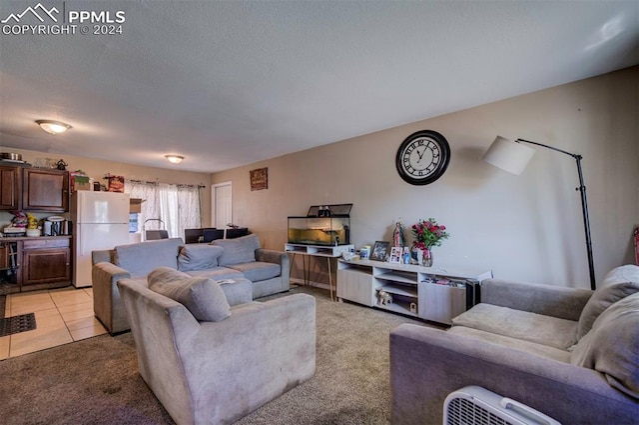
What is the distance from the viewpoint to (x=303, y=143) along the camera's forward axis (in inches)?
172

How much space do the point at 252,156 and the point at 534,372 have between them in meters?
4.94

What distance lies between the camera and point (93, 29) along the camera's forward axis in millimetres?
1741

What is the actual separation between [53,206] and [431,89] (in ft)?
19.6

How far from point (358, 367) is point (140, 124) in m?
3.61

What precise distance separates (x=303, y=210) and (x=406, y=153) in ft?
6.49

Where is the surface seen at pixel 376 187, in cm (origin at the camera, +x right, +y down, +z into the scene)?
(77, -34, 374)

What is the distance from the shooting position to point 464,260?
302 centimetres

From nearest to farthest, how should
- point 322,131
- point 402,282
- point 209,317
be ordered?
1. point 209,317
2. point 402,282
3. point 322,131

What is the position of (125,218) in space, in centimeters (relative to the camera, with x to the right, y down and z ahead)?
(-341, 11, 489)

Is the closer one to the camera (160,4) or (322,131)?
(160,4)

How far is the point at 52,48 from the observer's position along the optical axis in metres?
1.92

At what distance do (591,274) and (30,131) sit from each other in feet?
20.7

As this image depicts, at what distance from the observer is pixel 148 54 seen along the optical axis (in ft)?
6.53

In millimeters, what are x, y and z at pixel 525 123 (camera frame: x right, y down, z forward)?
(1963, -846, 2650)

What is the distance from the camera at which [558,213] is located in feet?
8.15

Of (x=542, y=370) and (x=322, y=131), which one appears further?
(x=322, y=131)

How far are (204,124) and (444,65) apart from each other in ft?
8.96

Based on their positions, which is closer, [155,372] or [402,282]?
[155,372]

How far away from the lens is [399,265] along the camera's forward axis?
3.11 metres

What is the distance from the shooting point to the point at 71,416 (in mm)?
1552

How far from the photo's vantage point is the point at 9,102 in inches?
109

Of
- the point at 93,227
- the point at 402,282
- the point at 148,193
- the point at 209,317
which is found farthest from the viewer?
the point at 148,193
